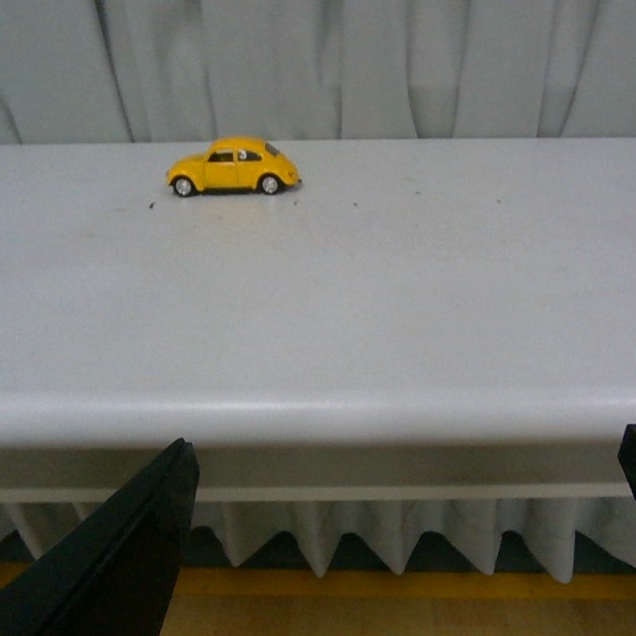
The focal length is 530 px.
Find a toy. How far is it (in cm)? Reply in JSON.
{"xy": [235, 162], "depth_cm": 47.1}
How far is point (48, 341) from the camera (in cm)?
30.2
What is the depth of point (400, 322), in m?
0.312
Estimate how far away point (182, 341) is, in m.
0.301
